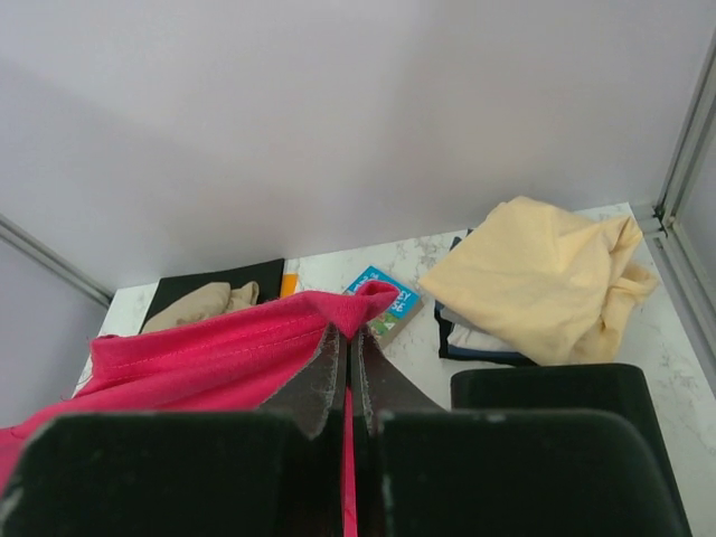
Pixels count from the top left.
**From this photo, how wide is the pale peach-cream shirt in mm? Leave out the unit.**
235

**Let me know the depth of the hem. Report lengths in mm. Leave out the unit.**
132

